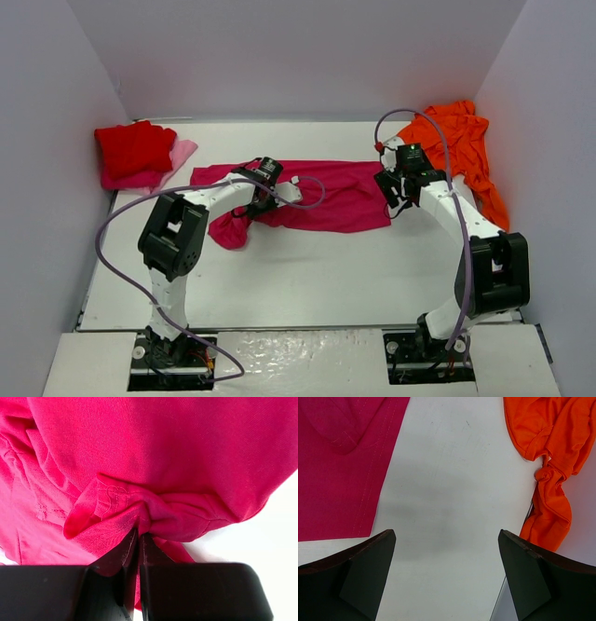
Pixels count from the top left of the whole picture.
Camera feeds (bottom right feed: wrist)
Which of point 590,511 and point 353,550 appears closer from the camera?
point 353,550

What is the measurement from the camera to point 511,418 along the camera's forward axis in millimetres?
272

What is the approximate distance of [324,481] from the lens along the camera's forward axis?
18.8 centimetres

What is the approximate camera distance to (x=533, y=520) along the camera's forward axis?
14.31 inches

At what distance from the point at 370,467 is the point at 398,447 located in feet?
0.137

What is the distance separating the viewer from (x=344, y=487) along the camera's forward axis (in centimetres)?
19.8

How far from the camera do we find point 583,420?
310mm

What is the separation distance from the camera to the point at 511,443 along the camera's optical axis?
295 mm

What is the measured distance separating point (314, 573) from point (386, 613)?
24.4cm

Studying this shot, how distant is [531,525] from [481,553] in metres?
0.125

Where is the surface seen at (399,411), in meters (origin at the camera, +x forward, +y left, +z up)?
(0.208, 0.052, 0.110)

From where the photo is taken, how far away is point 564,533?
0.315m

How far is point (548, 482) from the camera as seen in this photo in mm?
314

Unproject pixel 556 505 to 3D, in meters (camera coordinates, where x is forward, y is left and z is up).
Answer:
(0.315, -0.193, 0.004)

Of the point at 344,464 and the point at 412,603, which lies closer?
the point at 344,464

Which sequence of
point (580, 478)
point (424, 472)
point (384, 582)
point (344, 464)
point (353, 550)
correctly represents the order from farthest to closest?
point (580, 478), point (424, 472), point (344, 464), point (384, 582), point (353, 550)

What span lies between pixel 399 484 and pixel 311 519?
102mm

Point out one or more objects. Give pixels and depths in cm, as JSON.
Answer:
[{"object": "orange t-shirt", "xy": [549, 444], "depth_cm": 31.9}, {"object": "magenta t-shirt", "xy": [340, 467], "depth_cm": 19.2}]
